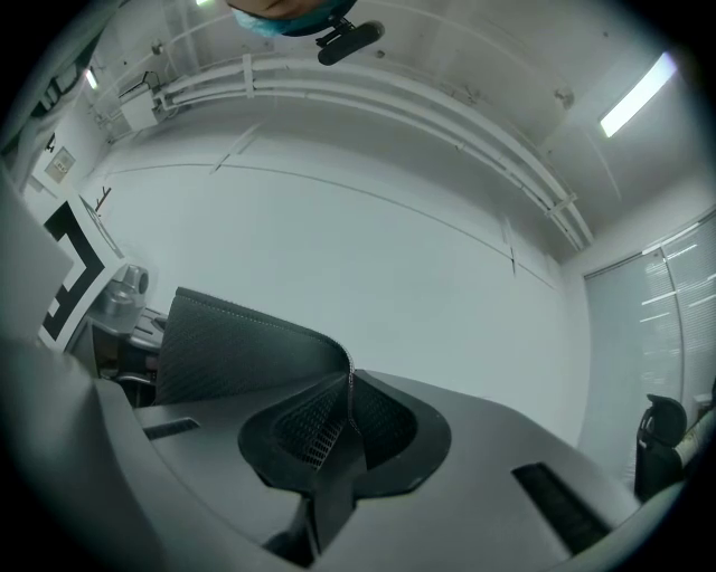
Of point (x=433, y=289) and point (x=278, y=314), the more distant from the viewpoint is point (x=433, y=289).
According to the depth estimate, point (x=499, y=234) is 1143 millimetres from the camera.
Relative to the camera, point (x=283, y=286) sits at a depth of 715 millimetres.
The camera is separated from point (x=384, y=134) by 1239 millimetres.
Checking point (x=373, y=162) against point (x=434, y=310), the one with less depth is point (x=434, y=310).
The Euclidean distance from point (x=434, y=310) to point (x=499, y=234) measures 1029 millimetres.
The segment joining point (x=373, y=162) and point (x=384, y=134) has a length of 543 millimetres.
